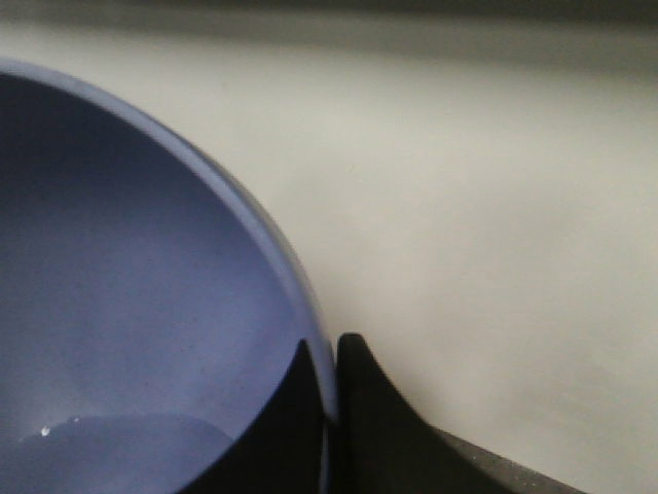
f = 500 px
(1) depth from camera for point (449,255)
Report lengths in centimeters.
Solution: 33.4
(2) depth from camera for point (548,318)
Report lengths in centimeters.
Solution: 31.6
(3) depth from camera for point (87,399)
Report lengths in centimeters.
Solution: 15.2
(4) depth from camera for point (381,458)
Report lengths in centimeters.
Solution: 6.8
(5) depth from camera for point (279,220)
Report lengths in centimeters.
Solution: 39.7
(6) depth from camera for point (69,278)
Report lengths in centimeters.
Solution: 14.7
